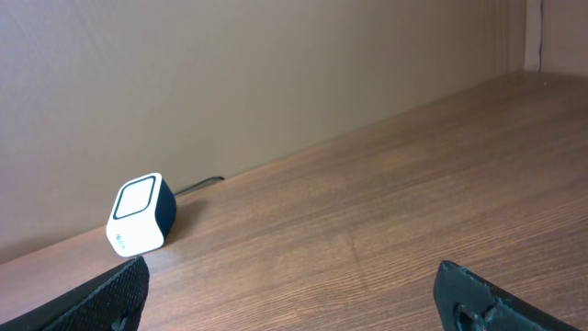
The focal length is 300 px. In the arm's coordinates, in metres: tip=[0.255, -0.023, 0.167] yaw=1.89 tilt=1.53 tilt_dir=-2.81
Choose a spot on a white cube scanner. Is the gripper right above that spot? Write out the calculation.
White cube scanner: pixel (141, 220)
Going straight down, the gripper lands: below the picture
Offset right in the picture ≈ -0.295 m
Offset up in the picture ≈ 0.307 m
Picture right, in the arm's axes = (cos(yaw), sin(yaw)) = (cos(1.89), sin(1.89)) = (-0.314, 0.949)
Picture up, in the arm's axes = (-sin(yaw), cos(yaw)) = (-0.949, -0.314)
Move = offset right × picture right + offset up × picture up = -0.295 × (-0.314, 0.949) + 0.307 × (-0.949, -0.314) = (-0.199, -0.376) m
New position = tip + move = (0.255, -0.023) + (-0.199, -0.376) = (0.056, -0.399) m
Length of the move = √((-0.199)² + (-0.376)²) = 0.425 m
Lined up (within 0.02 m)? 0.425 ≥ 0.02, so no
